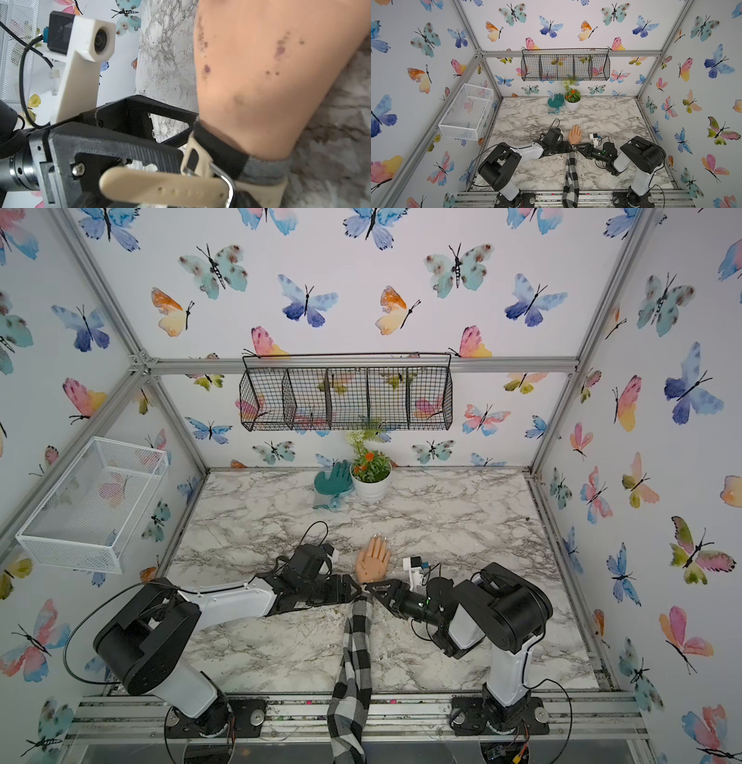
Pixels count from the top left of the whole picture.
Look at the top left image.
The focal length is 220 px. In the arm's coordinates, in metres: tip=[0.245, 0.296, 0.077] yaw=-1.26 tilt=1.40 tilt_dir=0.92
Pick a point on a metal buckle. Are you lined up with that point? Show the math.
Metal buckle: at (232, 187)
Going straight down, the gripper lands at: (294, 207)
Gap right in the image ≈ 0.017 m (measured in the arm's xy plane; from this camera angle, the point appears left of the landing spot)
Gap up in the image ≈ 0.006 m
Image right, in the arm's axes = (cos(yaw), sin(yaw)) = (cos(-1.26), sin(-1.26)) = (0.306, -0.952)
Image up, in the arm's axes = (-sin(yaw), cos(yaw)) = (0.952, 0.306)
Move = gap right * image right + gap up * image up = 0.017 * (0.306, -0.952) + 0.006 * (0.952, 0.306) = (0.011, -0.014) m
New position = tip + move = (0.245, 0.296) + (0.011, -0.014) = (0.256, 0.282) m
Distance to move = sqrt(0.011^2 + (-0.014)^2) = 0.018 m
Lined up (within 0.02 m)? 0.018 < 0.02, so yes
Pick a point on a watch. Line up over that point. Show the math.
Watch: at (164, 187)
Going straight down, the gripper lands at: (294, 207)
Gap right in the image ≈ 0.018 m (measured in the arm's xy plane; from this camera angle, the point appears left of the landing spot)
Gap up in the image ≈ 0.006 m
Image right, in the arm's axes = (cos(yaw), sin(yaw)) = (cos(-1.26), sin(-1.26)) = (0.306, -0.952)
Image up, in the arm's axes = (-sin(yaw), cos(yaw)) = (0.952, 0.306)
Move = gap right * image right + gap up * image up = 0.018 * (0.306, -0.952) + 0.006 * (0.952, 0.306) = (0.011, -0.015) m
New position = tip + move = (0.245, 0.296) + (0.011, -0.015) = (0.256, 0.281) m
Distance to move = sqrt(0.011^2 + (-0.015)^2) = 0.019 m
Lined up before moving (within 0.02 m)? 0.019 < 0.02, so yes
